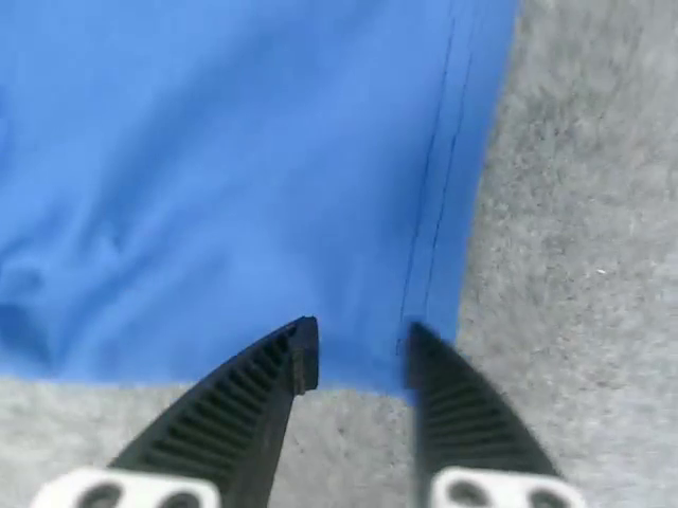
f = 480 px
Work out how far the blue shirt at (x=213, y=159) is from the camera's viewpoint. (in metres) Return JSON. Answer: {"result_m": 0.172}
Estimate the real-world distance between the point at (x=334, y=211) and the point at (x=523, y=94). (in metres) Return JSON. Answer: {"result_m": 0.080}
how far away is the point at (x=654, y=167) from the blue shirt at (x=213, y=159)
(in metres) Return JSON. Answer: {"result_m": 0.164}
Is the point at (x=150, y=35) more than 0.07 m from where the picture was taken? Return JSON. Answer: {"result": true}
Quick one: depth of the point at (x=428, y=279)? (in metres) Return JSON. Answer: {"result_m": 0.182}
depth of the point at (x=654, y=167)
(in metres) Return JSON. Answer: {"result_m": 0.180}
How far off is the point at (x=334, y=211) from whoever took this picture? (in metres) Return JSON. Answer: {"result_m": 0.176}
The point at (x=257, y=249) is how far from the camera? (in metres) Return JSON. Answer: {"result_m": 0.171}
